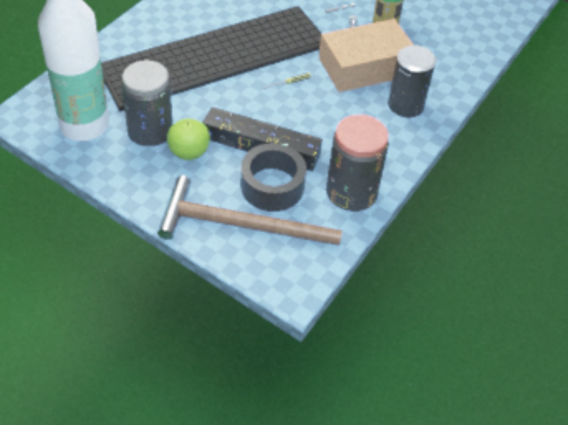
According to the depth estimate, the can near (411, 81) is 1.38 meters from the camera.
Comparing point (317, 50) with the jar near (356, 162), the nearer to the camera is the jar near (356, 162).
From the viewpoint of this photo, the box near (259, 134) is 1.36 meters away.
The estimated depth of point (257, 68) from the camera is 1.51 meters.
